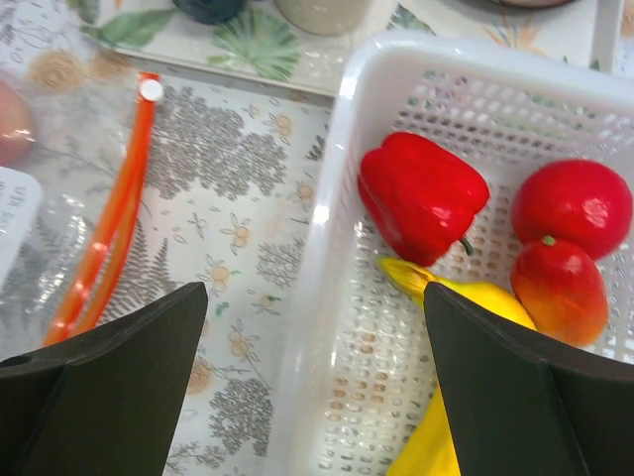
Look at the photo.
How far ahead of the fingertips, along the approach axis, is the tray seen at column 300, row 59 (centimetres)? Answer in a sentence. Moving straight along its axis, the tool tip reaches the level of the tray seen at column 300, row 59 after 23.4 centimetres.
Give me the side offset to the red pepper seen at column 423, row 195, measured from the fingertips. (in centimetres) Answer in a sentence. Measured sideways from the fingers, the position of the red pepper seen at column 423, row 195 is 6.9 centimetres to the right.
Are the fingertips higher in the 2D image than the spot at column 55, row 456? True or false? True.
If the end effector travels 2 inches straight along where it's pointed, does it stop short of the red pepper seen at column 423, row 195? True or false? true
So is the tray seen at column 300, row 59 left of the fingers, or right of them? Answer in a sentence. The tray seen at column 300, row 59 is positioned to the gripper's left.
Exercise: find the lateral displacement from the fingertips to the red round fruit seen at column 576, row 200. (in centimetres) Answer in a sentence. In the left-right direction, the red round fruit seen at column 576, row 200 is displaced from the claw by 17.4 centimetres to the right.
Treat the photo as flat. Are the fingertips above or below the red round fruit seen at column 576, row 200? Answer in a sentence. The fingertips appear below the red round fruit seen at column 576, row 200 in the photo.
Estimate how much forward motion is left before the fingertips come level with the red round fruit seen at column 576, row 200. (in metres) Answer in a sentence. In the gripper's forward direction, the gap from the tips to the red round fruit seen at column 576, row 200 measures 0.106 metres.
